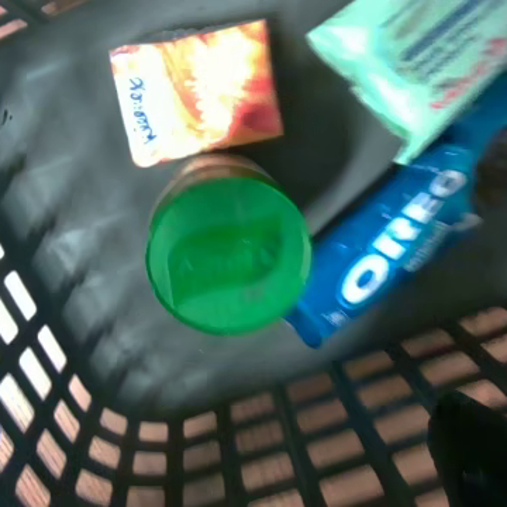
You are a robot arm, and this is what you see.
The correct sideways move for the gripper to avoid the mint-green package is to the left.
Compared with the blue Oreo pack, the jaws are further to the left in the image.
Sliding the blue Oreo pack over to the mint-green package would move it in the image in this vertical direction: up.
